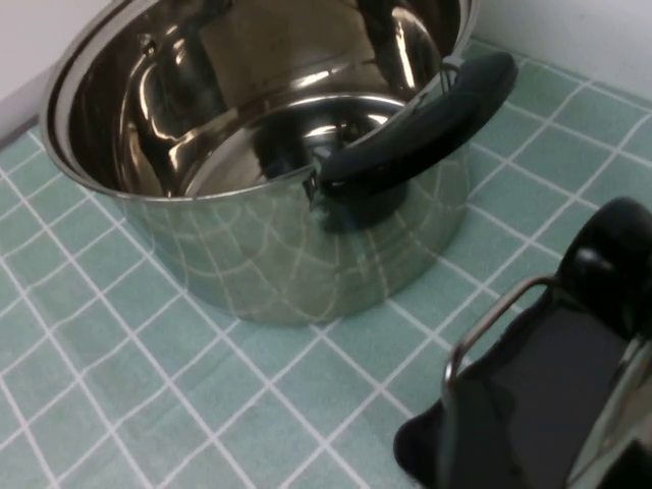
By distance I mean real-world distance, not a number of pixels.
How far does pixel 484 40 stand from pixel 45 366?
0.392 m

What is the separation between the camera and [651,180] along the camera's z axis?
0.364 m

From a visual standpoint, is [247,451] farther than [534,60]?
No

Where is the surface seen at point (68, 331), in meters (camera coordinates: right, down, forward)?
(-0.166, 0.048, 0.406)

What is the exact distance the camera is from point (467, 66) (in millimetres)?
230

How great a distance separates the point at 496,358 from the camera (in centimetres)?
31.5

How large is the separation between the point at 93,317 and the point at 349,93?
0.770ft

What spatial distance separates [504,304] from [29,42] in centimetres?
49.8

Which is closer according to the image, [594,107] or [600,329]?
[600,329]

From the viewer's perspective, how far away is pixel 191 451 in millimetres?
332

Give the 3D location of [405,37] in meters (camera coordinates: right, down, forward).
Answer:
(0.051, -0.140, 0.393)

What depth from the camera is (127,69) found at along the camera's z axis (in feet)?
1.249

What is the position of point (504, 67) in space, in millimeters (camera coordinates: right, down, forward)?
(64, -68, 223)

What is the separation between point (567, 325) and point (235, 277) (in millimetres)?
174

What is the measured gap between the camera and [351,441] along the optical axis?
31.3 centimetres

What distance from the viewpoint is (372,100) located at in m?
0.440

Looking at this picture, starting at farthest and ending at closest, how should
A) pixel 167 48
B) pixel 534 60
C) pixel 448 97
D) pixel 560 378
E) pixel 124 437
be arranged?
pixel 534 60, pixel 167 48, pixel 124 437, pixel 560 378, pixel 448 97

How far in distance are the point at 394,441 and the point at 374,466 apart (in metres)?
0.026

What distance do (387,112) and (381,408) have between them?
0.214 metres

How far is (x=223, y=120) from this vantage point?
0.449 m

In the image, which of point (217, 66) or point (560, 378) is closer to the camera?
point (560, 378)

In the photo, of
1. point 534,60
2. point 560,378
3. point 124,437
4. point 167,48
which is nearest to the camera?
point 560,378

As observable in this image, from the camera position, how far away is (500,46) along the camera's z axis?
47.2cm
